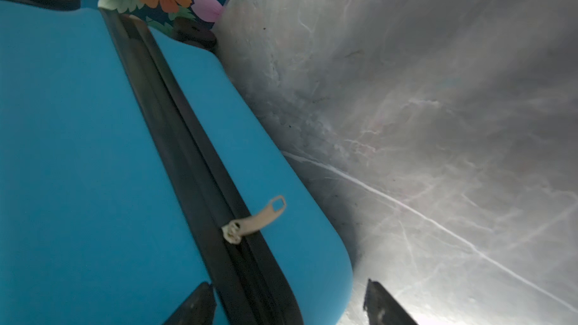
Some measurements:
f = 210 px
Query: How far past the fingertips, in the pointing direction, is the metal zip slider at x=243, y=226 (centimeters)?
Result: 3.3 centimeters ahead.
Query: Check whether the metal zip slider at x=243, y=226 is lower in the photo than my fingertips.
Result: No.
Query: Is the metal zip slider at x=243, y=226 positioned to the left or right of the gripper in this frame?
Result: left
